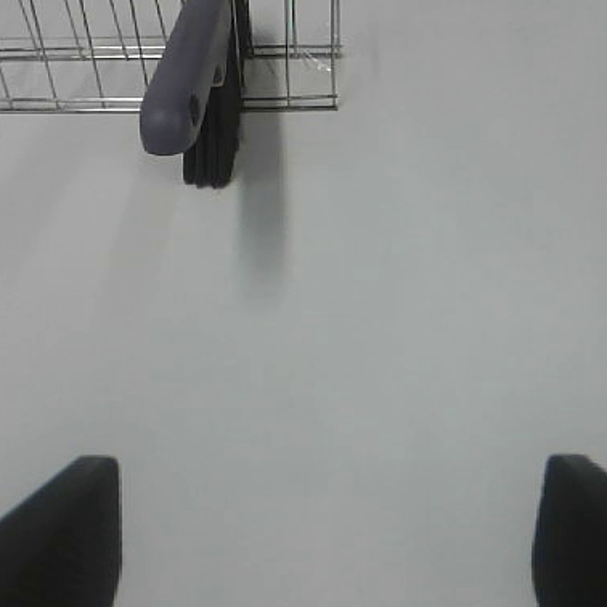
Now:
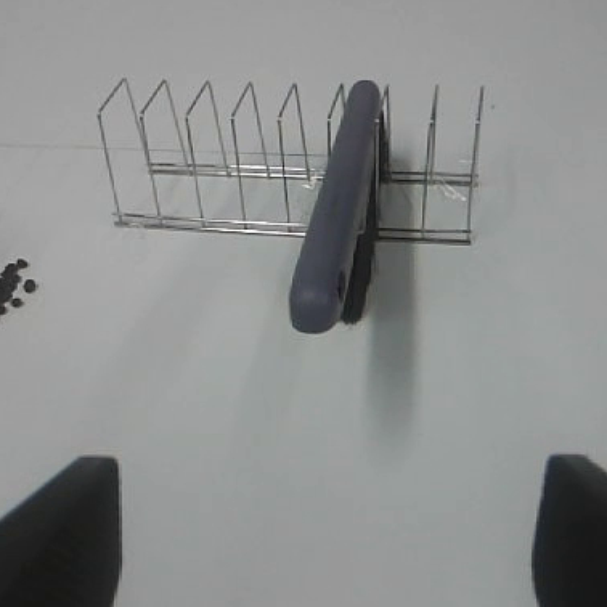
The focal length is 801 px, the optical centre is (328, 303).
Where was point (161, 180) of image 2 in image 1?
[9, 67]
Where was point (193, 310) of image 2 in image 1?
[52, 187]
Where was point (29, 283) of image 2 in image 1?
out of view
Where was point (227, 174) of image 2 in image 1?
[81, 57]
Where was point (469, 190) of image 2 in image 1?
[334, 61]
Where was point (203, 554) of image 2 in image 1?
[75, 408]
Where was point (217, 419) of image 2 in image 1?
[84, 285]
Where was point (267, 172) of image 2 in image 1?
[124, 53]
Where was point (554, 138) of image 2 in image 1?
[415, 11]
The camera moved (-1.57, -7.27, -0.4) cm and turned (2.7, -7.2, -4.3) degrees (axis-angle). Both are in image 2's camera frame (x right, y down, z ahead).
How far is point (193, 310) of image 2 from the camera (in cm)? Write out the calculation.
Same point in image 1: (52, 187)
Lens distortion: small
Corrected for the turn = (52, 187) rotated by (-2.7, 7.2, 4.3) degrees = (169, 213)
Parallax in y = 213 - 310 = -97 px
Pixels from centre = 213 - 303 = -90 px
Depth = (focal length * move down - pixels from centre * move ahead) / parallax = (801 * (-7.27) - (-90) * (-0.4)) / (-97) = (-5823.27 - 36) / (-97) = -5859.27 / (-97) = 60.4 cm
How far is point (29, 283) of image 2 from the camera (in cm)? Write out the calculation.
Same point in image 1: out of view, so can't triangulate
Depth by eye: about 63.1 cm
